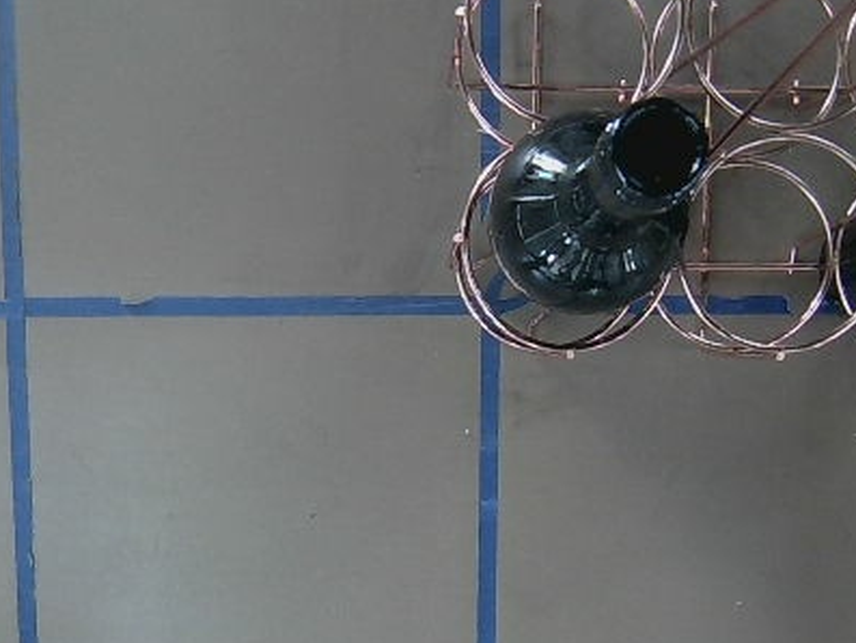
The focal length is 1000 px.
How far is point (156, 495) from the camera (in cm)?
52.4
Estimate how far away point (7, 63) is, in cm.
49.8
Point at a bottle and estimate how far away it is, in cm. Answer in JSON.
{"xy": [596, 188], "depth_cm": 28.7}
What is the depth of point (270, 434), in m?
0.521
